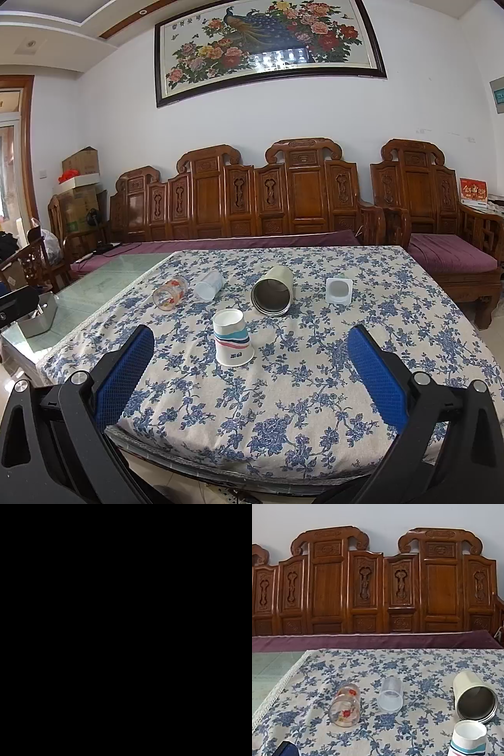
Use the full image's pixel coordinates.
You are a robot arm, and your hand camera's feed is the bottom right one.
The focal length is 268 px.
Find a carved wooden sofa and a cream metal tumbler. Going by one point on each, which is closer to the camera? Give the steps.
Carved wooden sofa: at (365, 597), depth ≈ 160.7 cm
Cream metal tumbler: at (474, 697), depth ≈ 57.6 cm
Compare the depths: 57.6 < 160.7
Answer: cream metal tumbler
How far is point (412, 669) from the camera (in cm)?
83.7
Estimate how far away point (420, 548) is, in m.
1.55
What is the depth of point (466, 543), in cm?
155.2
